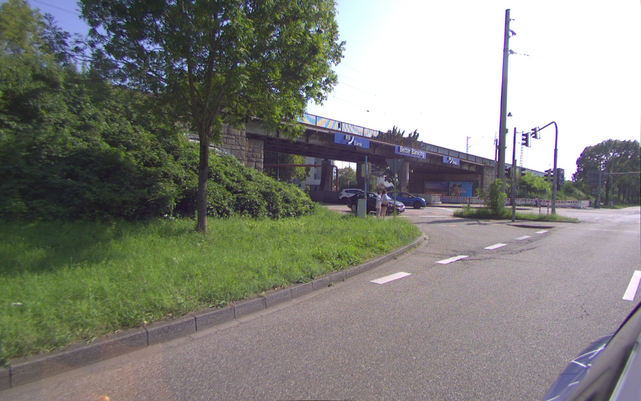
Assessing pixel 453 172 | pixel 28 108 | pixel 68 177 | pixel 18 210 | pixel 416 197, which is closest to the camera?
pixel 18 210

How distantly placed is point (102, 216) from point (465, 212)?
20.3 meters

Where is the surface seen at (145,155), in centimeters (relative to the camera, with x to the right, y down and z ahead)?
(-577, -135, 1118)

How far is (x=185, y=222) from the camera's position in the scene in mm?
8765

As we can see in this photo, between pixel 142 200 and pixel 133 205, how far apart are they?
405 millimetres

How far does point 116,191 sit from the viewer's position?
363 inches

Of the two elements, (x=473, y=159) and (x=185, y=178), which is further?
(x=473, y=159)

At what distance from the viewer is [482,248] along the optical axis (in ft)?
30.6

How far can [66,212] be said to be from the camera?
25.0 feet

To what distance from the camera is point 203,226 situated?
317 inches

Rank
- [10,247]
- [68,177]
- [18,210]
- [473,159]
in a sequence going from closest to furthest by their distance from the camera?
1. [10,247]
2. [18,210]
3. [68,177]
4. [473,159]

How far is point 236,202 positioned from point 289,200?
2.45m

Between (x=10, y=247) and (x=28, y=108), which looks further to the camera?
(x=28, y=108)

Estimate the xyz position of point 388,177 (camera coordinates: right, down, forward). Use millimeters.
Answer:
(14684, -3666, 67179)

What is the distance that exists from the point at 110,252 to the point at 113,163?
4979 millimetres

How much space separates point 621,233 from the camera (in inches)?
532

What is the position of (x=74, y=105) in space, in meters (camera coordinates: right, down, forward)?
(-8.84, -3.20, 12.11)

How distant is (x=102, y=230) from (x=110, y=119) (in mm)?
7110

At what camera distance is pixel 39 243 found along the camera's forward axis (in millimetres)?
6001

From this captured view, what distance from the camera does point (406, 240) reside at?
31.0 feet

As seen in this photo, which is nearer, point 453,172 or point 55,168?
point 55,168

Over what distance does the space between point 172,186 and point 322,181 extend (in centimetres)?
2944

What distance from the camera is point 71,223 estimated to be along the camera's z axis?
7.43 metres
